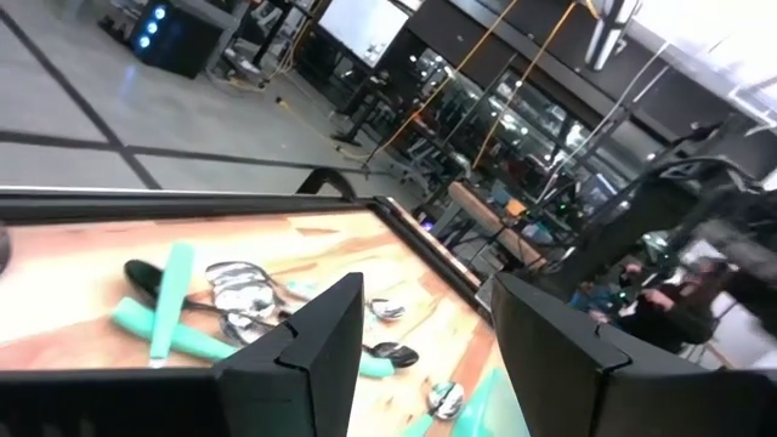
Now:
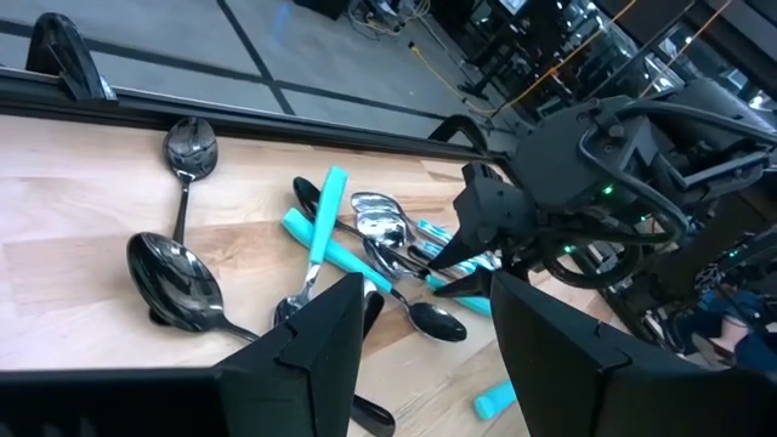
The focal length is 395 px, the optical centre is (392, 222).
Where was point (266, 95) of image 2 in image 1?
[116, 163]
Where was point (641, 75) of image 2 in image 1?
[489, 114]
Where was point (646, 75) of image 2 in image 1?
[493, 114]
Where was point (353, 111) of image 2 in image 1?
[224, 169]
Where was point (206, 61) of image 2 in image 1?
[33, 130]
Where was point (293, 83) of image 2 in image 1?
[149, 147]
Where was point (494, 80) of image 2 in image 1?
[365, 127]
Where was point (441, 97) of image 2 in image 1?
[315, 147]
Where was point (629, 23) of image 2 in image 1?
[470, 72]
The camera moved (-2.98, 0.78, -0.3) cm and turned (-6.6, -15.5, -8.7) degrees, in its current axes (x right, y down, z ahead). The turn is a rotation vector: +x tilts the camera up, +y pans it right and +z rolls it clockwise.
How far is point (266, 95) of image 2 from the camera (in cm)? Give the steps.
In image 1: (116, 163)
Lens distortion: small
With the camera's turn undone = (116, 163) rotated by (6.6, 15.5, 8.7) degrees = (261, 97)
Shift in x = 261 - 266 = -5 px, too small to triangulate
Depth ~ 200.9 cm
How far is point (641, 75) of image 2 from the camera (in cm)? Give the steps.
In image 1: (489, 114)
Lens distortion: small
With the camera's turn undone = (489, 114) rotated by (6.6, 15.5, 8.7) degrees = (643, 74)
Shift in x = 643 - 641 = 2 px, too small to triangulate
Depth ~ 410.1 cm
